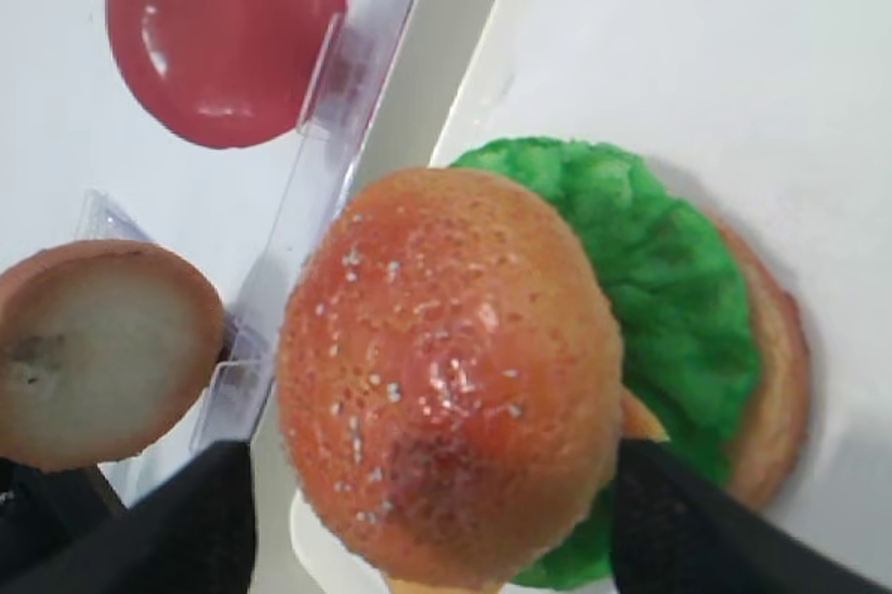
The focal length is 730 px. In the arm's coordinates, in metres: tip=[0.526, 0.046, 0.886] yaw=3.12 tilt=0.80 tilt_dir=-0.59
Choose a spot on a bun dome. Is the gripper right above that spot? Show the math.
Bun dome: at (446, 377)
Where the gripper would land: (439, 485)
Error right in the image ≈ 0.002 m
Error up in the image ≈ 0.018 m
Image right, in the arm's axes = (cos(yaw), sin(yaw)) = (cos(3.12), sin(3.12)) = (-1.000, 0.022)
Image up, in the arm's axes = (-sin(yaw), cos(yaw)) = (-0.022, -1.000)
Move = error right × image right + error up × image up = 0.002 × (-1.000, 0.022) + 0.018 × (-0.022, -1.000) = (-0.002, -0.018) m
Goal = tip + move = (0.526, 0.046) + (-0.002, -0.018) = (0.524, 0.028) m
Length of the move = √((-0.002)² + (-0.018)²) = 0.018 m
Lined up (within 0.02 m)? 0.018 < 0.02, so yes
